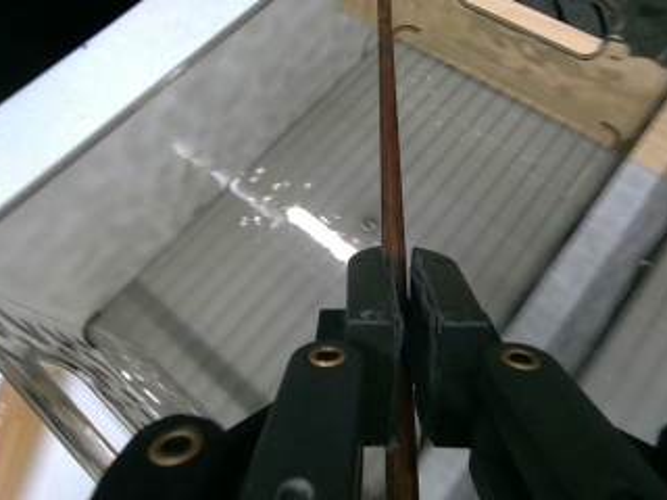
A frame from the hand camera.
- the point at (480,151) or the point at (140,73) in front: The point at (480,151).
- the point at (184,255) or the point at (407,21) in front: The point at (184,255).
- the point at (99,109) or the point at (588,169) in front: The point at (588,169).
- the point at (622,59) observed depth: 20.6 cm.
